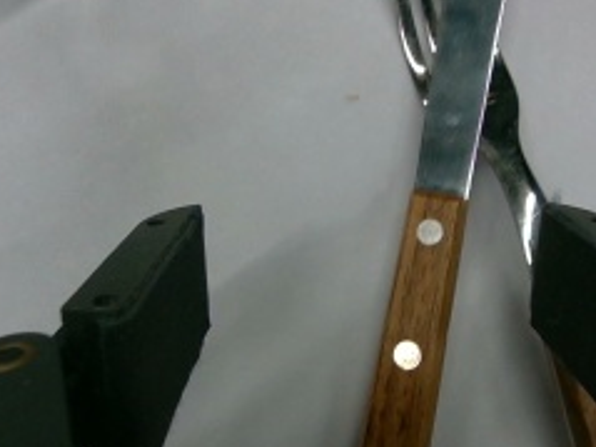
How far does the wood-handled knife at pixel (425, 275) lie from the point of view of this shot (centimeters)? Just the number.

11.9

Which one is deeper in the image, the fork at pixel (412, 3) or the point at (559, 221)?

fork at pixel (412, 3)

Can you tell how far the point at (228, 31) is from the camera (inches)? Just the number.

5.5

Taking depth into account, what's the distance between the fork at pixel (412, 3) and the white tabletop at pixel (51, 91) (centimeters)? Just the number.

9.6

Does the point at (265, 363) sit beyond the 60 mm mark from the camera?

yes

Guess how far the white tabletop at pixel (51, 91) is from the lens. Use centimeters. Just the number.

14.0

